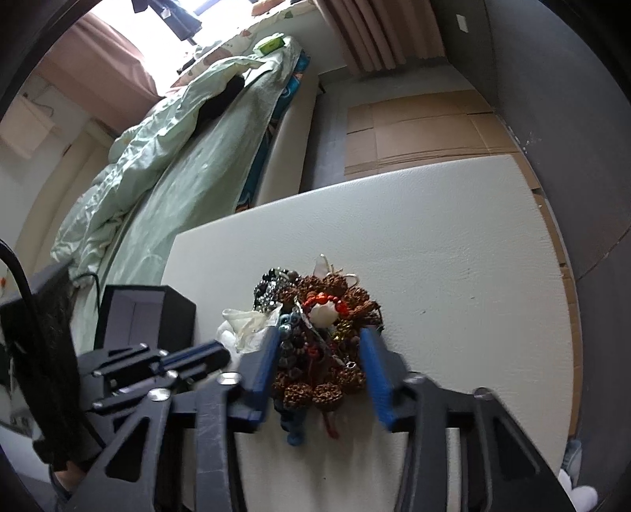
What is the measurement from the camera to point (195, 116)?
19.70 inches

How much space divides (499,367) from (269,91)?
0.86 metres

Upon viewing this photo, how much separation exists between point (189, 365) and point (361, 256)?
145 mm

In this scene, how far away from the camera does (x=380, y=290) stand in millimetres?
159

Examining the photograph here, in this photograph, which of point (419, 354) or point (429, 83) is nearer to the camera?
point (419, 354)

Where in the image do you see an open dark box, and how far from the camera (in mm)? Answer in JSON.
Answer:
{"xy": [134, 315], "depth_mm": 236}

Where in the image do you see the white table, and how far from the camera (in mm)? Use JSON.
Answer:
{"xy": [454, 256], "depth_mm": 143}

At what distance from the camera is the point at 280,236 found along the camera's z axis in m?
0.22

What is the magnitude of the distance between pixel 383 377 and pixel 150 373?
0.547 feet

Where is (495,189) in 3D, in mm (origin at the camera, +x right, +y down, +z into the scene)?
(134, -62, 141)

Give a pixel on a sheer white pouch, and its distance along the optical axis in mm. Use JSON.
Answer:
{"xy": [245, 327], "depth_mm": 149}

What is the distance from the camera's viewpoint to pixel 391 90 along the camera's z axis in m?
0.95

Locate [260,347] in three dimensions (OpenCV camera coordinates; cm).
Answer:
(-2.5, 3.4, 10.1)

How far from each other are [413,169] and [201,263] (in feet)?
0.81

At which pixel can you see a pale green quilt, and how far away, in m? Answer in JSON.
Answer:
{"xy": [158, 157], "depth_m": 0.508}

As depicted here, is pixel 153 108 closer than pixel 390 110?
No

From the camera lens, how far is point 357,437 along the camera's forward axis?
0.411ft

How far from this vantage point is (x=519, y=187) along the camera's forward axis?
13.1 cm

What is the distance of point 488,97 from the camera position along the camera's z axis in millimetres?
628

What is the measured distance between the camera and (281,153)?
26.01 inches

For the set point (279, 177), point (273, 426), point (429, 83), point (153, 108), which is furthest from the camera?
point (153, 108)
